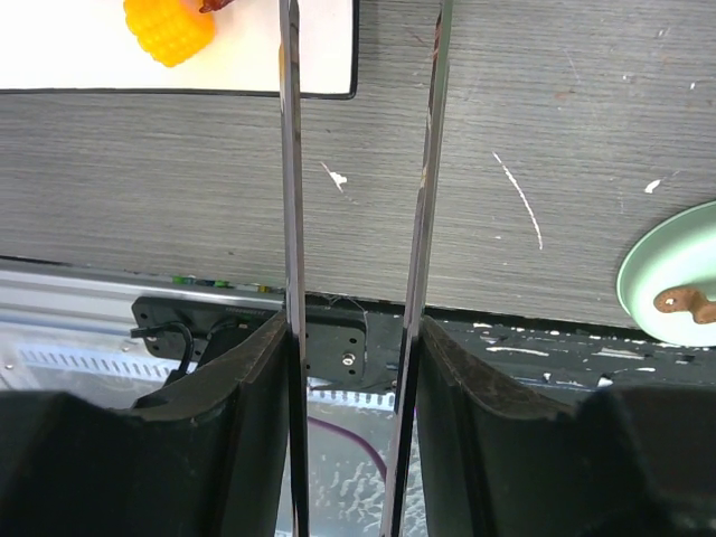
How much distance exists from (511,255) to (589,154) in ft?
0.263

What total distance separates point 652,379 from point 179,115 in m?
0.408

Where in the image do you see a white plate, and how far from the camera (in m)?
(67, 62), 0.235 m

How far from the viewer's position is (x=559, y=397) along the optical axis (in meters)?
0.382

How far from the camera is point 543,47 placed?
0.725 ft

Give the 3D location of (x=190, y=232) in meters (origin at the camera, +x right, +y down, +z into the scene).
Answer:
(-0.124, -0.028, 0.322)

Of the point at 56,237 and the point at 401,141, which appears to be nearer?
the point at 401,141

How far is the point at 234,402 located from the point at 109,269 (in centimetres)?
33.7

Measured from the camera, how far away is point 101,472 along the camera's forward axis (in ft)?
0.131

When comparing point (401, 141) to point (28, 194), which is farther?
point (28, 194)

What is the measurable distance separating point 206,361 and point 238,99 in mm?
191

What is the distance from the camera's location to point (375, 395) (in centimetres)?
41.1

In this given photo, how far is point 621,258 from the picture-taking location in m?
0.292

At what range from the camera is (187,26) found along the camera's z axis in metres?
0.199

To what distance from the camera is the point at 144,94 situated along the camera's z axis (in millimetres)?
261

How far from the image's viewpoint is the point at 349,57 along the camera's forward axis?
0.696 feet

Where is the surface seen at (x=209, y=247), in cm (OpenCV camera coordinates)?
(-11.2, -1.7, 32.9)

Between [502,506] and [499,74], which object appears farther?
[499,74]
